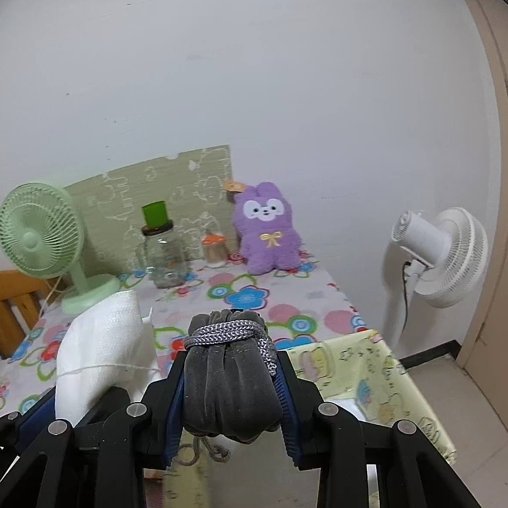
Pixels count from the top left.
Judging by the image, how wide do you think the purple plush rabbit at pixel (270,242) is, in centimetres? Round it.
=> 12 centimeters
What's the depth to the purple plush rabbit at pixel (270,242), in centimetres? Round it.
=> 55 centimeters
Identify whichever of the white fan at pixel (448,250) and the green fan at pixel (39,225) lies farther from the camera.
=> The white fan
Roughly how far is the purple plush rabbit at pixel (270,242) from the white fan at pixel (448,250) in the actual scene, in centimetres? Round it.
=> 47 centimeters
